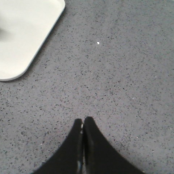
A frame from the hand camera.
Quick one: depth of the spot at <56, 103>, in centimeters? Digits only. 25.8
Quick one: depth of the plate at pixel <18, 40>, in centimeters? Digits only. 29.7
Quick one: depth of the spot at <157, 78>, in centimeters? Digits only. 32.0
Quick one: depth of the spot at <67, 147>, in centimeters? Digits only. 8.0
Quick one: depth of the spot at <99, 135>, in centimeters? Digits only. 9.0
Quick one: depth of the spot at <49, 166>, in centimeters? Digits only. 6.5
